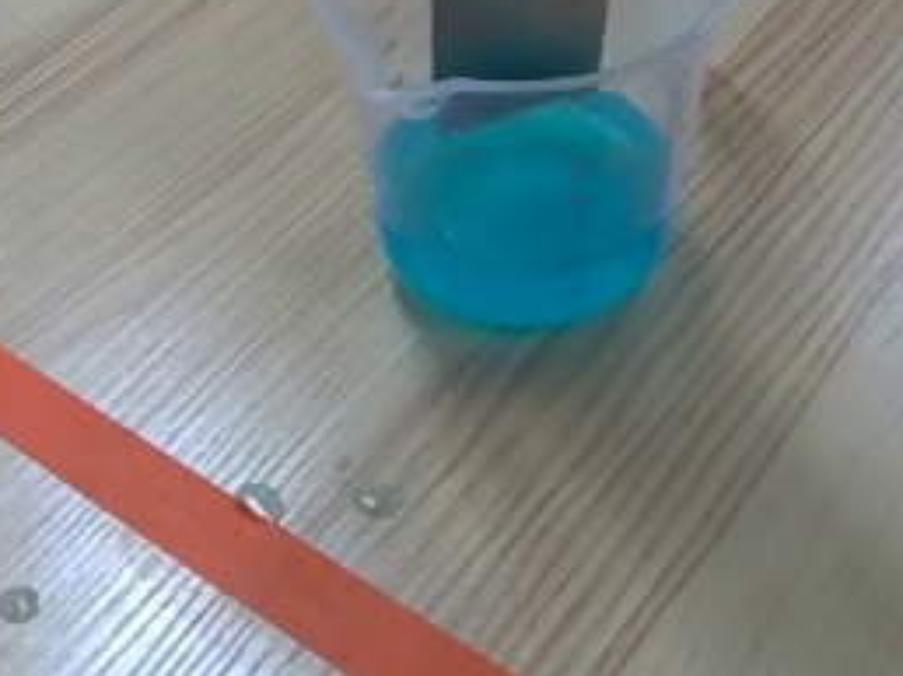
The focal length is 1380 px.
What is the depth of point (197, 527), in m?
0.31
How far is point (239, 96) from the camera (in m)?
0.43
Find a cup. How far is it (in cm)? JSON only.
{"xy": [530, 194], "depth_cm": 31.3}
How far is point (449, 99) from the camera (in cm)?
29.8
